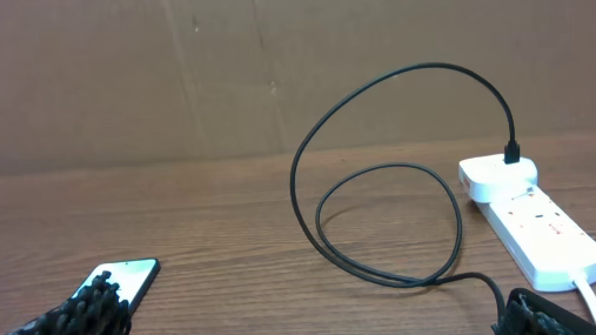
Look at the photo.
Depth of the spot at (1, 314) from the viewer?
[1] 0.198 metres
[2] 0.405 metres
2

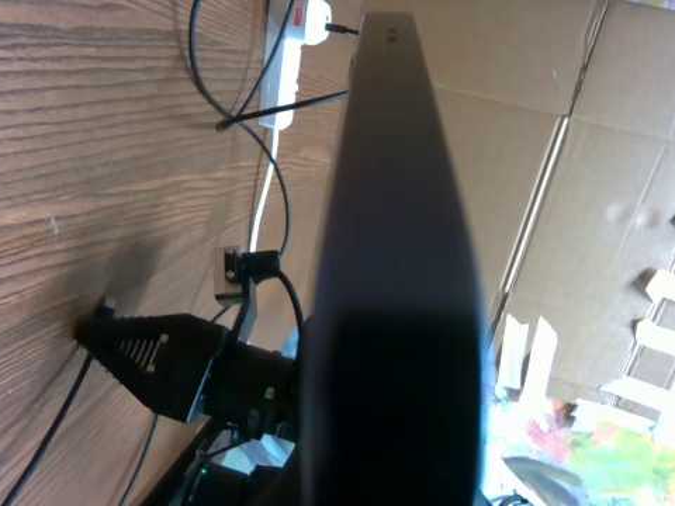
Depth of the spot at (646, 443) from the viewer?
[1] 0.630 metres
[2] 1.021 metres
2

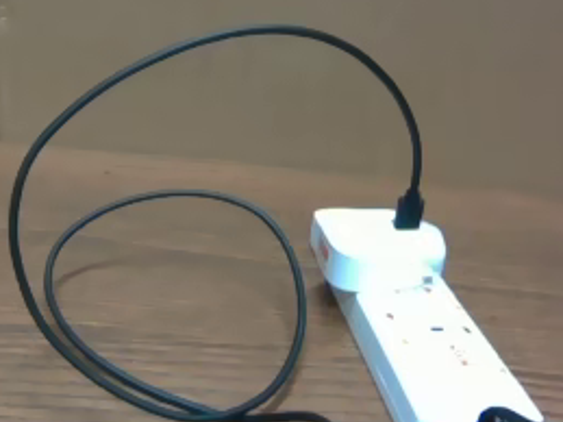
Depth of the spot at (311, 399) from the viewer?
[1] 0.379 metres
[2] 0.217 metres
1

